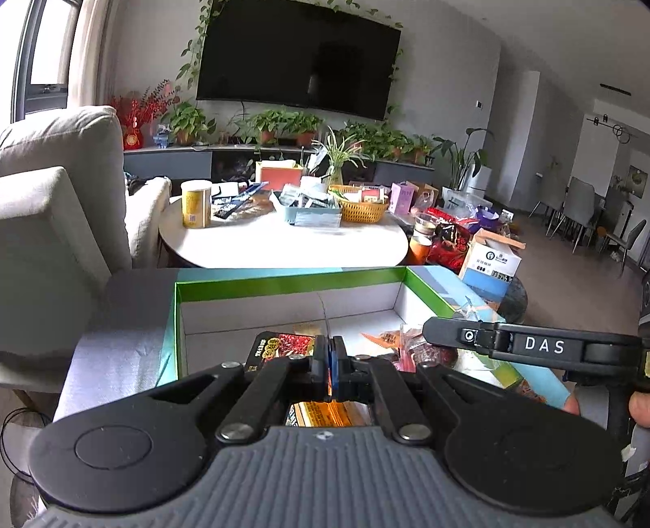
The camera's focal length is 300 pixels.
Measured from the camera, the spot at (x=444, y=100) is 258 centimeters away.
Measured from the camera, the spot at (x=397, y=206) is 250 centimeters away.
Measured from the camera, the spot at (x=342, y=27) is 188 centimeters away.
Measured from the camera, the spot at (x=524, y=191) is 367 centimeters away.
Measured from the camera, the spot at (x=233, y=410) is 7 centimeters away.
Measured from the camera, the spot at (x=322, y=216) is 83 centimeters away.
